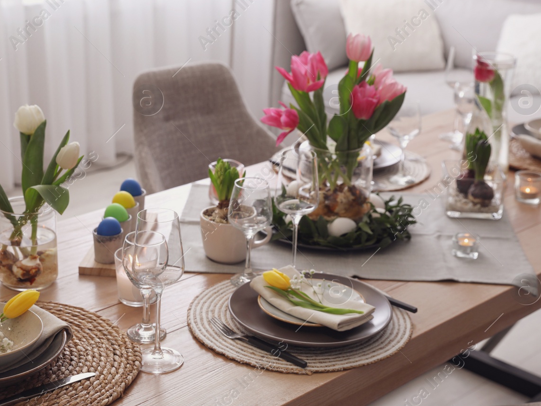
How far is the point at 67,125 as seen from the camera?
145 inches

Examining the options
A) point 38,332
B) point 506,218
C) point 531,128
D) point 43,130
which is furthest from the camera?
point 531,128

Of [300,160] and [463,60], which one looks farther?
[463,60]

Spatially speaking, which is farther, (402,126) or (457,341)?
(402,126)

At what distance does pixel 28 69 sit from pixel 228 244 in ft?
8.44

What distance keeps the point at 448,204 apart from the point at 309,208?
1.61ft

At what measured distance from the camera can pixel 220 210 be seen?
1.37 metres

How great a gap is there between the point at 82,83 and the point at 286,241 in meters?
2.57

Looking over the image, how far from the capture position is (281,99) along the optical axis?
392 centimetres

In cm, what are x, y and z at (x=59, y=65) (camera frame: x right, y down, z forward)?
(-105, -68, 358)

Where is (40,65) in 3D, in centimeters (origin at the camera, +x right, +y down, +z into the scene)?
(-113, -68, 354)

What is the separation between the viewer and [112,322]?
114cm

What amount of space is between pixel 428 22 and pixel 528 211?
2410mm

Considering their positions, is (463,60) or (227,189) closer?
(227,189)

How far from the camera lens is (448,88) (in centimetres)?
357

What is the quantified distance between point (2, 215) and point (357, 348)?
2.01 feet

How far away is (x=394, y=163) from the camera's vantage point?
1911 mm

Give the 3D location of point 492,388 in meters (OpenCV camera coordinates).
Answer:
(0.68, 0.57, 2.27)

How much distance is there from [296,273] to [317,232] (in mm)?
266

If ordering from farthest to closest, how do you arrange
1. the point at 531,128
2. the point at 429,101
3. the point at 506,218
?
the point at 429,101 > the point at 531,128 > the point at 506,218

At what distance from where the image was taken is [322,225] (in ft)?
4.73

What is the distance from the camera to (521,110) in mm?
3550

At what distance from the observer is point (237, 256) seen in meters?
1.36
